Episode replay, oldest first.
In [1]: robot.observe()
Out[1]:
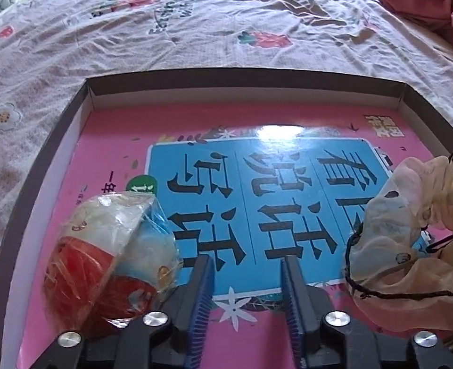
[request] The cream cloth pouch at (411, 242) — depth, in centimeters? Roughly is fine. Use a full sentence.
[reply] The cream cloth pouch at (411, 242) is at a depth of 12 cm.
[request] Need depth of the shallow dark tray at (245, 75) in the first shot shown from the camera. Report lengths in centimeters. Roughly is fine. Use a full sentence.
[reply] The shallow dark tray at (245, 75) in the first shot shown lies at roughly 23 cm from the camera.
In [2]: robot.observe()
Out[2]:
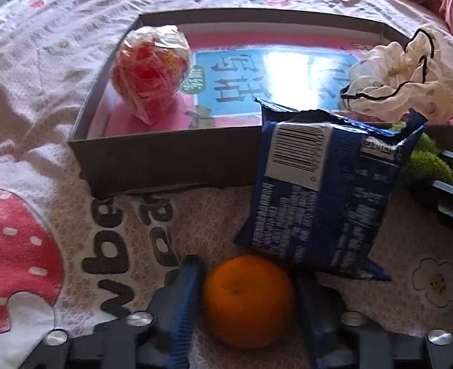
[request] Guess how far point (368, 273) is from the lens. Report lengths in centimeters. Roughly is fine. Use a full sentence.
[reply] Point (368, 273) has a depth from the camera of 9 cm.
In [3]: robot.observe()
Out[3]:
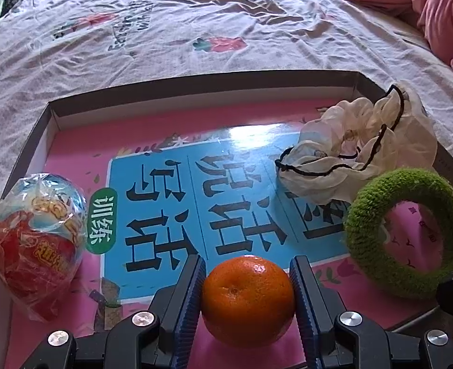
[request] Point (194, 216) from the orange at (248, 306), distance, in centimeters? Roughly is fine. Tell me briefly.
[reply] Straight-line distance, point (194, 216) to the orange at (248, 306): 8 cm.
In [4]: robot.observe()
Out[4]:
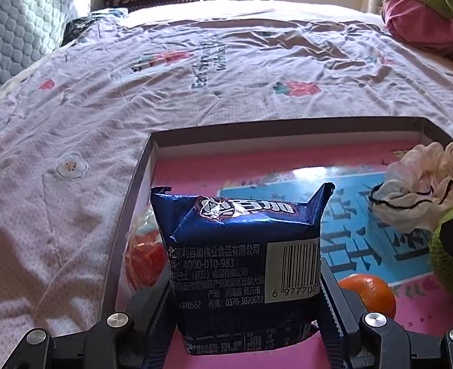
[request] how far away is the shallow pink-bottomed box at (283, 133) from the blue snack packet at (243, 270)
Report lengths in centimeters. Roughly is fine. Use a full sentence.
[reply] The straight-line distance between the blue snack packet at (243, 270) and the shallow pink-bottomed box at (283, 133) is 21 cm.
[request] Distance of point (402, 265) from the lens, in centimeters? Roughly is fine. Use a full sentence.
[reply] The estimated depth of point (402, 265) from the camera is 16 cm.
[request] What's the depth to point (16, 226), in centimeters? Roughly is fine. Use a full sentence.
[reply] The camera sees point (16, 226) at a depth of 19 cm.
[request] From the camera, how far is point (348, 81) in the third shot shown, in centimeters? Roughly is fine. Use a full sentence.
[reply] Along the camera's viewing axis, point (348, 81) in the third shot shown is 26 cm out.
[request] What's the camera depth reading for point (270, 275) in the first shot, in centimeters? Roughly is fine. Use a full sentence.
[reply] The camera is separated from point (270, 275) in the first shot by 13 cm.
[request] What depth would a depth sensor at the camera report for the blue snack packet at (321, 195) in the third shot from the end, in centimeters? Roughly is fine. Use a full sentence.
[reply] The distance from the camera to the blue snack packet at (321, 195) in the third shot from the end is 9 cm.
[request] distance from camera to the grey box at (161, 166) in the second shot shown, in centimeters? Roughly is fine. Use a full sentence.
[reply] Seen from the camera, the grey box at (161, 166) in the second shot shown lies at a depth of 13 cm.
